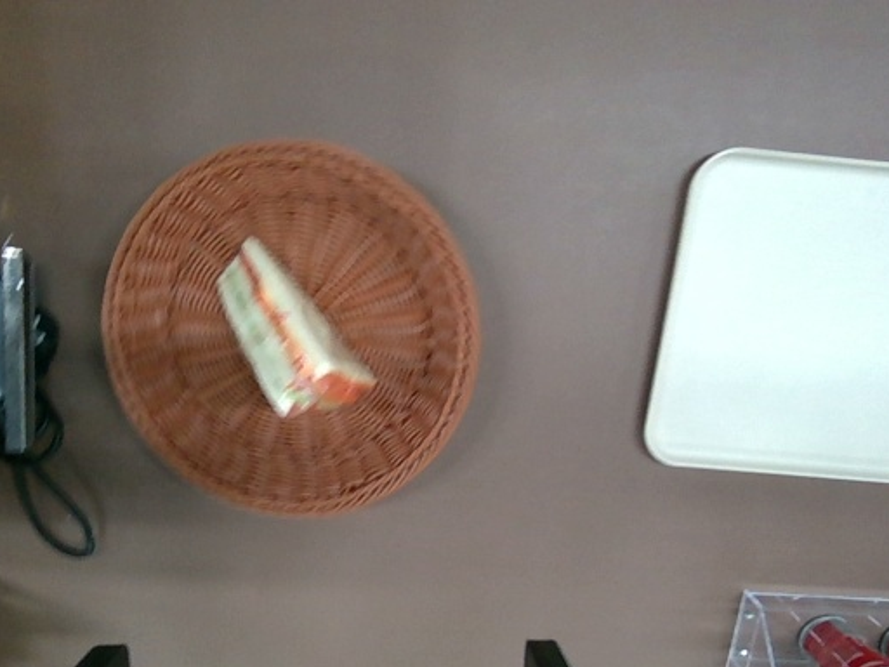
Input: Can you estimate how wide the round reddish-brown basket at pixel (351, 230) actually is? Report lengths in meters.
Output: 0.290 m
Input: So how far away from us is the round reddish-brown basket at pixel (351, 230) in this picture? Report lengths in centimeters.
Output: 53.7 cm
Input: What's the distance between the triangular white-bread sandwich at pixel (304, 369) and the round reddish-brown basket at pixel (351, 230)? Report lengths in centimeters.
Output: 14.5 cm
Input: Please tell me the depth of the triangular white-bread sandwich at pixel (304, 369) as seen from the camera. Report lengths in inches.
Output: 18.0 in
